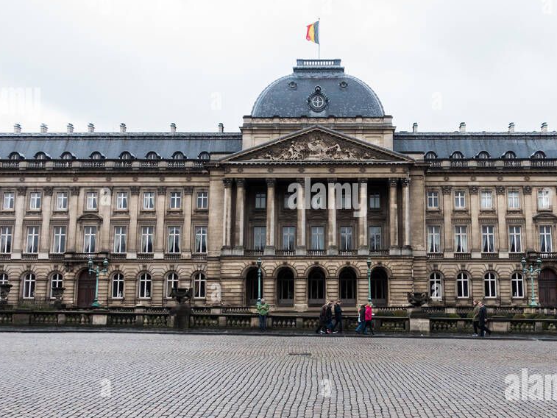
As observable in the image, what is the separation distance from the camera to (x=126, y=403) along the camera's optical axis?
31.9ft

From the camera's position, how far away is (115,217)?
199 feet

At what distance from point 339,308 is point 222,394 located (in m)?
20.0

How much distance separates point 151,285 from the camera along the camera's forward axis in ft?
192

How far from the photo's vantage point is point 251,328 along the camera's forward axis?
102 ft

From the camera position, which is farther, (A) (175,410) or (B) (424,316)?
(B) (424,316)

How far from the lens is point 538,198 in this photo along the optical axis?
5599cm

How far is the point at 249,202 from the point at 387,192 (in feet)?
48.2

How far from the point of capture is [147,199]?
60.9m

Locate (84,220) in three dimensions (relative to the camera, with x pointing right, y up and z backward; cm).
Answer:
(-2062, -128, -6080)

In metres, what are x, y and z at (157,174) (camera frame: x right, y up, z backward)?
(-12.90, 3.73, -60.94)

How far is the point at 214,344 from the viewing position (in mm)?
22142

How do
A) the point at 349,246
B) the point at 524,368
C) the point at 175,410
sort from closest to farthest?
1. the point at 175,410
2. the point at 524,368
3. the point at 349,246

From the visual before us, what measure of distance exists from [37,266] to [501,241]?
1925 inches

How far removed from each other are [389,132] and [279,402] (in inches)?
1953

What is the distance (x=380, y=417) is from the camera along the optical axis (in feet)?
27.9

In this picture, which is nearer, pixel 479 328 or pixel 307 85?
pixel 479 328

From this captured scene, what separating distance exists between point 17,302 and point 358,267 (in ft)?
113

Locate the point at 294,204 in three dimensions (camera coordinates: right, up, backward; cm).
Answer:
(176, 47, -5674)

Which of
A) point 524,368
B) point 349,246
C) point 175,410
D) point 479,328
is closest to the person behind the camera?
point 175,410

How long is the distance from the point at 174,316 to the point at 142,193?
31.8m

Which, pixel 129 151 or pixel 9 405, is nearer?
pixel 9 405

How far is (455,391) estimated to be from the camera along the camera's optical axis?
35.2ft
